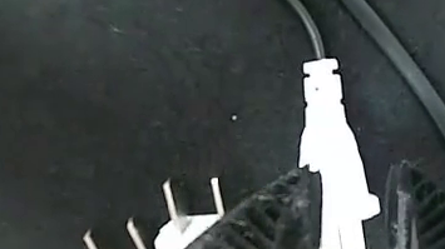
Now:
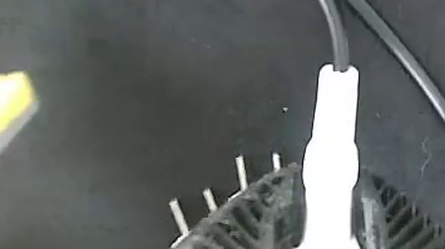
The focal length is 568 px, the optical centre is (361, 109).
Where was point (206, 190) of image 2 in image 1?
[129, 220]
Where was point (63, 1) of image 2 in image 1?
out of view
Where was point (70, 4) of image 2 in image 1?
out of view
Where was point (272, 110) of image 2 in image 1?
[214, 120]
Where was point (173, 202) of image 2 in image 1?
[87, 235]
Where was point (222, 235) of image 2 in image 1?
on the gripper
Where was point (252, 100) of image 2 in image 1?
[185, 108]
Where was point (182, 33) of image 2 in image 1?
[80, 13]
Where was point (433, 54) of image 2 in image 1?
[434, 52]
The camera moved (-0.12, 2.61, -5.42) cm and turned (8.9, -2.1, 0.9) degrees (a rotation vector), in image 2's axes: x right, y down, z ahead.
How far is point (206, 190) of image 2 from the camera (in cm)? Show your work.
In image 1: (129, 220)
Lens distortion: small
Corrected for the turn = (129, 220) rotated by (-8.9, 2.1, -0.9) degrees = (146, 317)
Disparity in y = 317 − 190 = 127 px
Pixels from centre = 317 − 109 = 208 px
Depth = (focal length × move down − pixels from centre × move ahead) ÷ disparity = (568 × 2.61 − 208 × (-5.42)) ÷ 127 = (1482.48 − (-1127.36)) ÷ 127 = 2609.84 ÷ 127 = 20.5 cm
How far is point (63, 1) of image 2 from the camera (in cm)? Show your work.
In image 1: out of view, so can't triangulate
Depth by eye ≈ 20.0 cm
